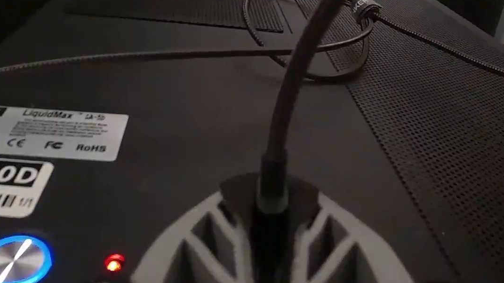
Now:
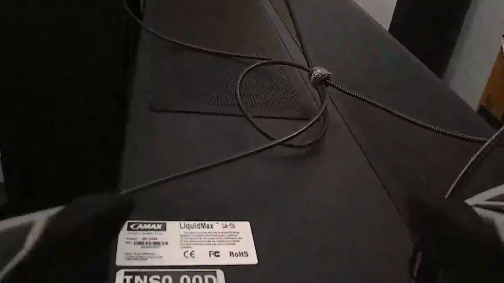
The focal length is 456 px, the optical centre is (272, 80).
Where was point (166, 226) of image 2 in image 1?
[4, 111]
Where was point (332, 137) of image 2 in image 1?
[295, 46]
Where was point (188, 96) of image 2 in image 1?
[119, 4]
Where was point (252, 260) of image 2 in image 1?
[108, 156]
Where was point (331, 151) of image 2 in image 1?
[287, 58]
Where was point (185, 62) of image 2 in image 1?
out of view
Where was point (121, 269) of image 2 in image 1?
out of view
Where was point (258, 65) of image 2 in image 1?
out of view
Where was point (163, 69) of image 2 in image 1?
out of view
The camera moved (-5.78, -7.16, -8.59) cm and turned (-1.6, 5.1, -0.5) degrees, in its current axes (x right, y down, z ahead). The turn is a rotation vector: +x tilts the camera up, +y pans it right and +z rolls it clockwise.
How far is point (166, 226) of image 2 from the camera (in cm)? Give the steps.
Match in image 1: (4, 111)
Lens distortion: too large to triangulate
Depth by eye ≈ 24.0 cm
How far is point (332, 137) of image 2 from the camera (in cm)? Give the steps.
Match in image 1: (295, 46)
Lens distortion: small
Without the rotation = (295, 46) rotated by (1.6, -5.1, 0.5) degrees = (255, 33)
Parallax in y = 33 - 137 = -104 px
Pixels from centre = 33 - 80 = -47 px
Depth = (focal length · move down - pixels from centre · move ahead) / parallax = (456 · (-7.16) - (-47) · (-8.59)) / (-104) = (-3264.96 - 403.73) / (-104) = -3668.69 / (-104) = 35.3 cm
